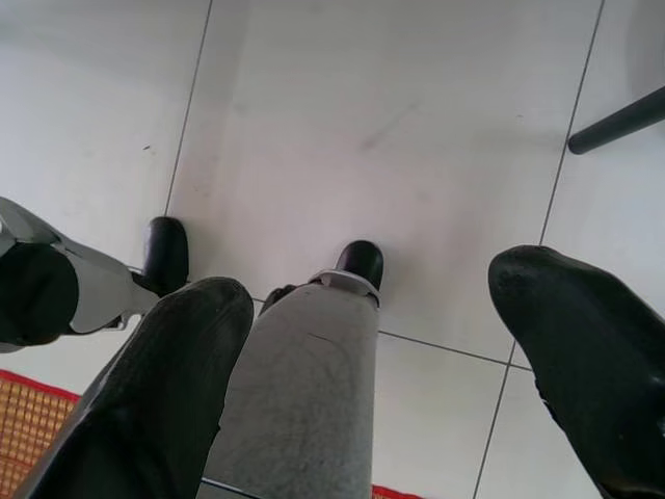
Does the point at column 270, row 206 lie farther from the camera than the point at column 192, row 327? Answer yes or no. Yes.
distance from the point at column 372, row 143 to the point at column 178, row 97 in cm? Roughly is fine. Approximately 31 centimetres.
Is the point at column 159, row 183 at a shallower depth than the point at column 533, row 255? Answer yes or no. No.
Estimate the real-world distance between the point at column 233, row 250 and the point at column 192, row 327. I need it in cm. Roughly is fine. Approximately 59 centimetres.
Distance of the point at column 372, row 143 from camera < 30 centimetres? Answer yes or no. No.
